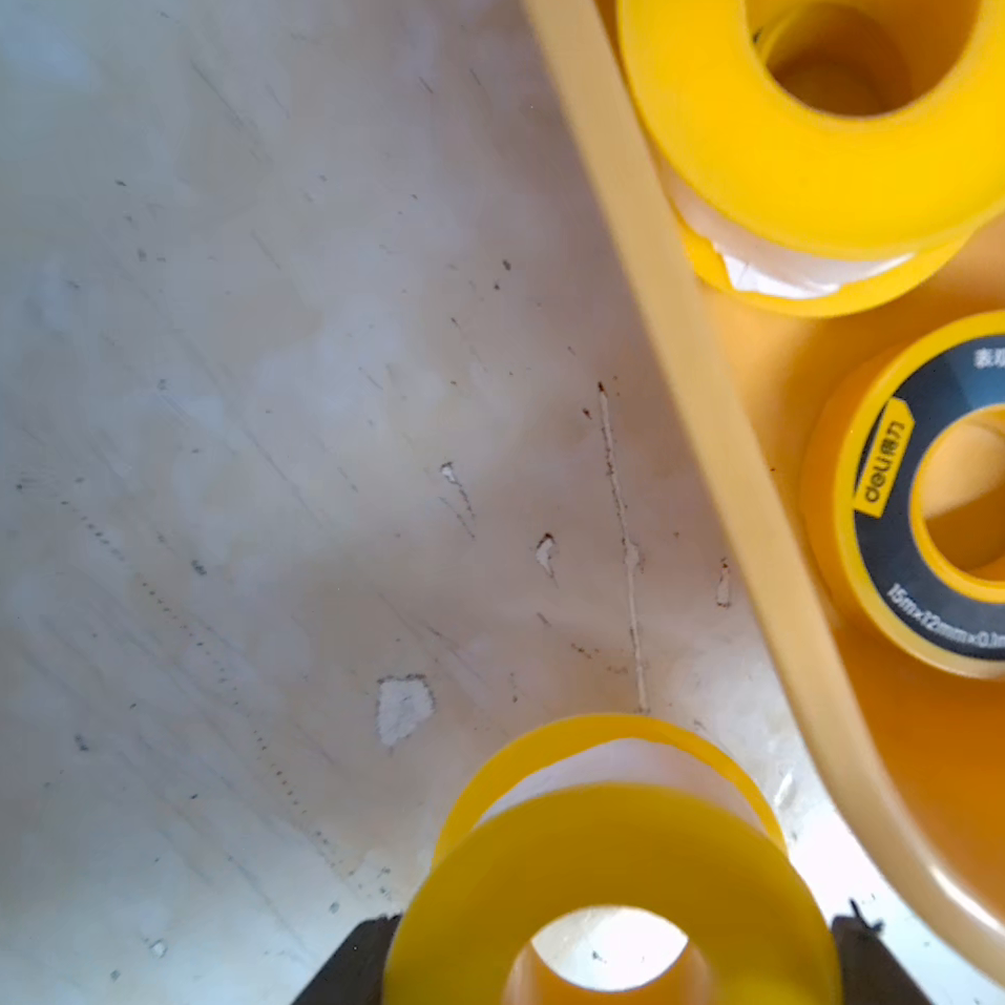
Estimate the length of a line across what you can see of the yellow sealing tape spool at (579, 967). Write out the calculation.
Actual span ≈ 5.3 cm
Edge pixels: (386, 967), (837, 967)
Span in the image = 837 - 386 = 451 px
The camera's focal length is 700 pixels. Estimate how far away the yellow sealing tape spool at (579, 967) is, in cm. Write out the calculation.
Distance = focal length · actual span / span in the image = 700 · 5.3 / 451 = 8.2 cm
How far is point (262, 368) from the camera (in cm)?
13.2
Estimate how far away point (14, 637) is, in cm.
13.7
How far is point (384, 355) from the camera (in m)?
0.131
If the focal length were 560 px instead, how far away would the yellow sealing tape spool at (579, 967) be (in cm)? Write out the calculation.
Distance = focal length · actual span / span in the image = 560 · 5.3 / 451 = 6.6 cm
